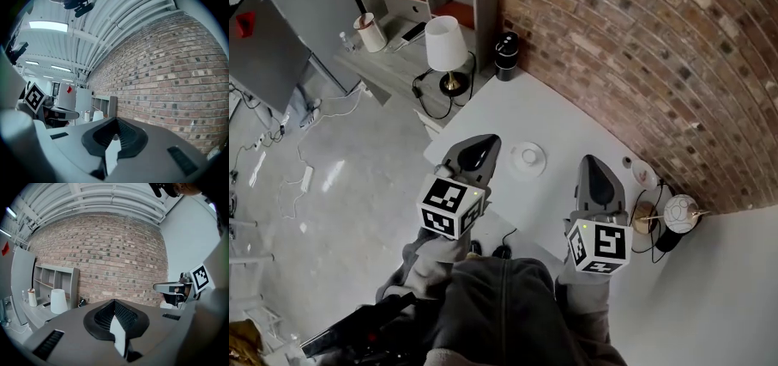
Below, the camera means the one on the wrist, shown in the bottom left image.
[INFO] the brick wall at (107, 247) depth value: 638 millimetres.
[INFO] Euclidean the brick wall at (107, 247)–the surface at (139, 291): 691 millimetres.
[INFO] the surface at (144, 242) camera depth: 700 millimetres.
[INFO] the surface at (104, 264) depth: 620 millimetres.
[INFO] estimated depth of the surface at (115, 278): 620 millimetres.
